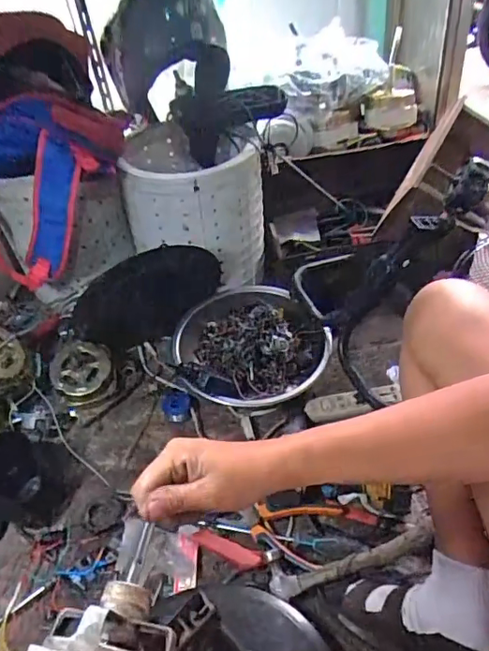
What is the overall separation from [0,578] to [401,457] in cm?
69.0

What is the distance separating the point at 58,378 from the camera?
0.97m

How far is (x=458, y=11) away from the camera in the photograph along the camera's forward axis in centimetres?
109.5

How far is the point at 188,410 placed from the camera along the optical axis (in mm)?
980

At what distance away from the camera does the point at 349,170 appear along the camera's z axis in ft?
3.88

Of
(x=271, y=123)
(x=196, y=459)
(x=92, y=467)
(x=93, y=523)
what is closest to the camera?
(x=196, y=459)

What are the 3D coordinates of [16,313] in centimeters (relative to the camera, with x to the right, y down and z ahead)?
(-46.2, -2.4, 107.3)

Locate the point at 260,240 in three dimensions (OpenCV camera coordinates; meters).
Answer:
(0.035, -0.177, 1.109)

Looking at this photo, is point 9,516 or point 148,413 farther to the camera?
point 148,413

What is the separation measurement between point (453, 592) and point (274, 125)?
0.95 m

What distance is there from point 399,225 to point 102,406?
69.3cm

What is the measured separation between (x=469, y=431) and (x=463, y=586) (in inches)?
10.64

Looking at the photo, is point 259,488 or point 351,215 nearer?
point 259,488

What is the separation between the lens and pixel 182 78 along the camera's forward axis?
113.1 cm

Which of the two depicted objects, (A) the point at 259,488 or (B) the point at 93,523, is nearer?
(A) the point at 259,488

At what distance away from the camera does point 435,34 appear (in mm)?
1339

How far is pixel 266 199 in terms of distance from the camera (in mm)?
1098

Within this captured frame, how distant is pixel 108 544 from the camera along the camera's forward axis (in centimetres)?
79.4

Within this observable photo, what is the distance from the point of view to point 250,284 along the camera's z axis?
1108 millimetres

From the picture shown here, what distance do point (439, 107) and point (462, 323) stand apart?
0.79 meters

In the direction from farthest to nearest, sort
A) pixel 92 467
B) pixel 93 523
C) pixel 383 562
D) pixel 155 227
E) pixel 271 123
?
pixel 271 123 > pixel 155 227 > pixel 92 467 > pixel 93 523 > pixel 383 562

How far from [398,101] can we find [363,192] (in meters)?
0.26

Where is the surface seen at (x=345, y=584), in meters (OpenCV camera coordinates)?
(0.134, 0.346, 0.684)
